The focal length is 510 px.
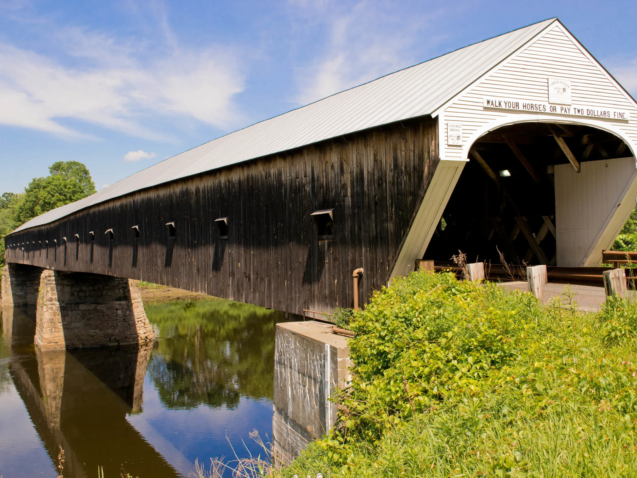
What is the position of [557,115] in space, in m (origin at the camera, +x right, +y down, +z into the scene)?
(3.12, -1.62, 6.72)

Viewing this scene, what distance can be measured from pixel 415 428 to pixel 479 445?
71 cm

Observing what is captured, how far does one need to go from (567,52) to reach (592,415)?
554 cm

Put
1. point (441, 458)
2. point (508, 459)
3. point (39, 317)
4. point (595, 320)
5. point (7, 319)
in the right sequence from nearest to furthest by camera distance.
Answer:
1. point (508, 459)
2. point (441, 458)
3. point (595, 320)
4. point (39, 317)
5. point (7, 319)

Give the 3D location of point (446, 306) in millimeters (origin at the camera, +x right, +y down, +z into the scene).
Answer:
(1241, 654, 4964)

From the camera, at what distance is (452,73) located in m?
7.11

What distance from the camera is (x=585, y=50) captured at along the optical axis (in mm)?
7078

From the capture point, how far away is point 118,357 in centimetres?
2218

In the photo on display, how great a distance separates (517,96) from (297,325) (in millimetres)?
4271

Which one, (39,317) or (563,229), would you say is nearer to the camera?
(563,229)

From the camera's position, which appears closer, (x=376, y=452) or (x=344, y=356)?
(x=376, y=452)

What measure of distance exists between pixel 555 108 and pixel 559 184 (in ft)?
8.20

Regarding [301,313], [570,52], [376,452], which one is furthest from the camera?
[301,313]

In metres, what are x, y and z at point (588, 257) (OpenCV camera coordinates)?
(4.25, 0.29, 8.10)

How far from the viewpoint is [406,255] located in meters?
6.54

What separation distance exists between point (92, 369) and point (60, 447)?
7878 mm

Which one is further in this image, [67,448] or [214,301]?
[214,301]

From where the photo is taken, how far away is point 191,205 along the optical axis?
38.5 ft

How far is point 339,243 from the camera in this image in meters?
7.53

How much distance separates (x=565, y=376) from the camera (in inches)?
144

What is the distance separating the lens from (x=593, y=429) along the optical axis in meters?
2.94

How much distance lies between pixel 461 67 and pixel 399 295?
352cm

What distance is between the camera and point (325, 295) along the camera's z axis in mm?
7756
